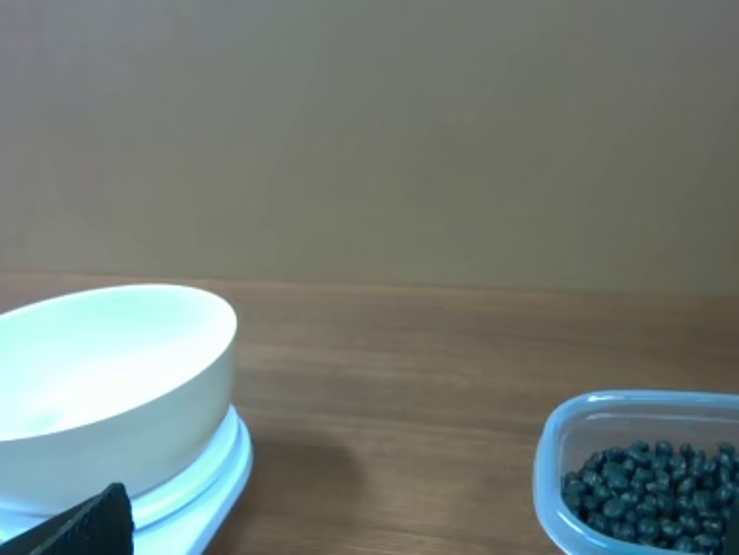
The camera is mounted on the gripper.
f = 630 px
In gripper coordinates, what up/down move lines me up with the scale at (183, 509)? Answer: 17.0 centimeters down
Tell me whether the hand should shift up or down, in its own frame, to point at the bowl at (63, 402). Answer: down
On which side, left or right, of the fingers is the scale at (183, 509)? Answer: left
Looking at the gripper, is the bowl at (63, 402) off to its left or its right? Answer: left
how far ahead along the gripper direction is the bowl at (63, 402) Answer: 25.6 centimeters
